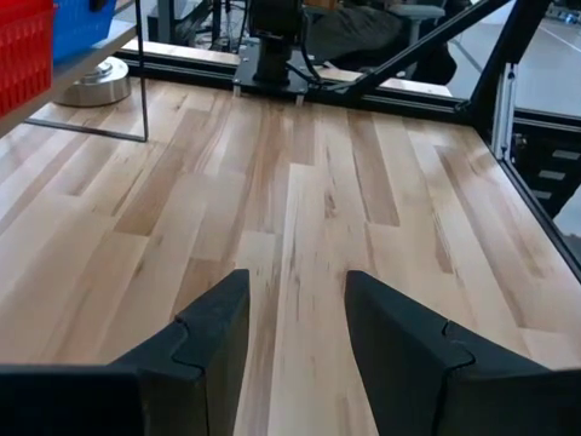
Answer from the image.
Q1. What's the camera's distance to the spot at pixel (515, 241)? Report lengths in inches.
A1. 18.5

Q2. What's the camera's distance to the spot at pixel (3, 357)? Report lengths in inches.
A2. 10.7

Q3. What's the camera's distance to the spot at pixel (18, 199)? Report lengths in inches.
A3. 15.6

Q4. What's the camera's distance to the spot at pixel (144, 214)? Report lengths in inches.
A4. 16.1

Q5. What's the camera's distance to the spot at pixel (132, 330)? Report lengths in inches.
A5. 12.0

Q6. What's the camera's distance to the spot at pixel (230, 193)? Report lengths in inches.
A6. 18.1

